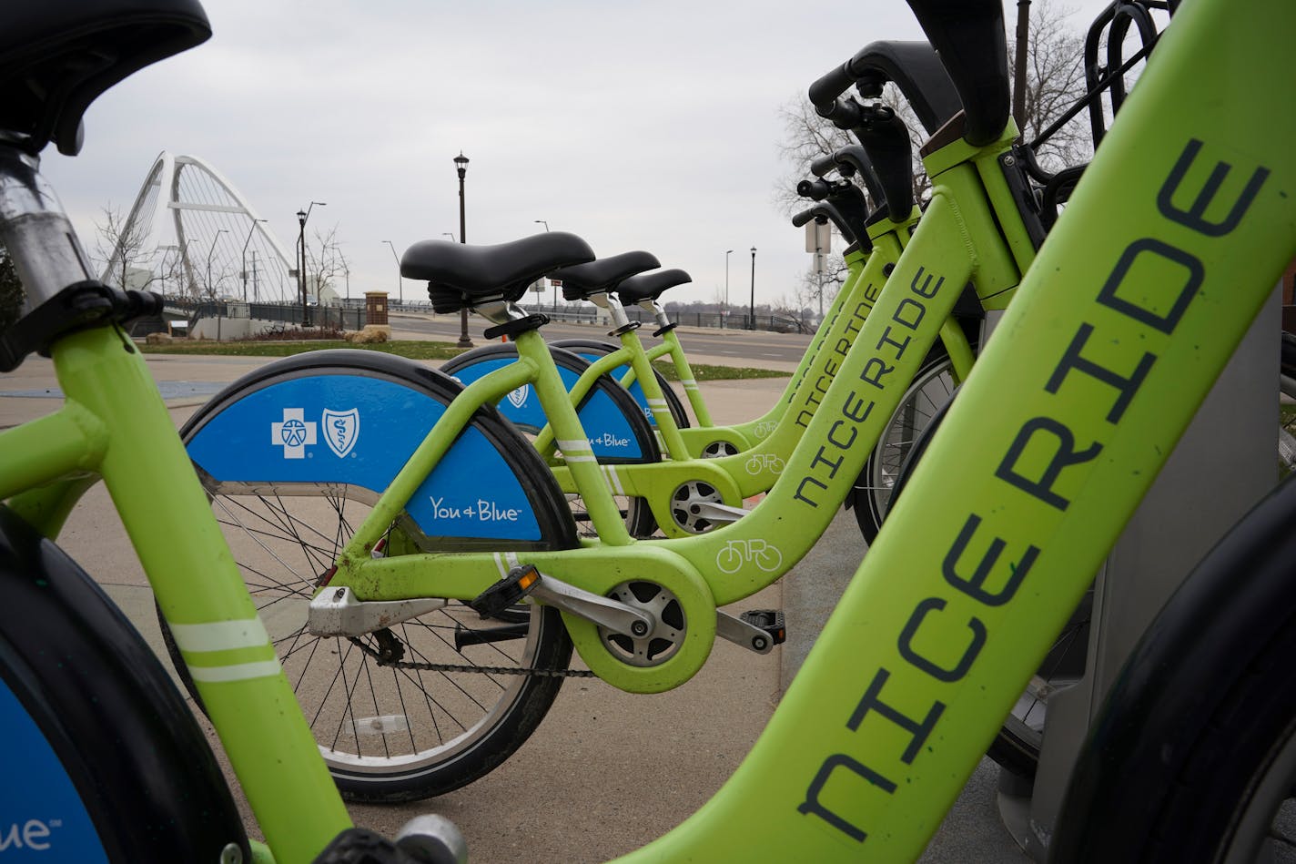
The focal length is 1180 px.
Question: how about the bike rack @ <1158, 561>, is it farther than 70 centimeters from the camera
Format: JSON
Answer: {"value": true}

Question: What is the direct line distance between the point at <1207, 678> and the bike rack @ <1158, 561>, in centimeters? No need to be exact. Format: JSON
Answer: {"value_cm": 31}

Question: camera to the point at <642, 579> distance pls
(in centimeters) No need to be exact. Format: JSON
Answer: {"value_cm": 151}

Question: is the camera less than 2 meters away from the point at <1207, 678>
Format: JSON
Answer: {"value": true}

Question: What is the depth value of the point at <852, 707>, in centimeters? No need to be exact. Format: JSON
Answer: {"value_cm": 85}

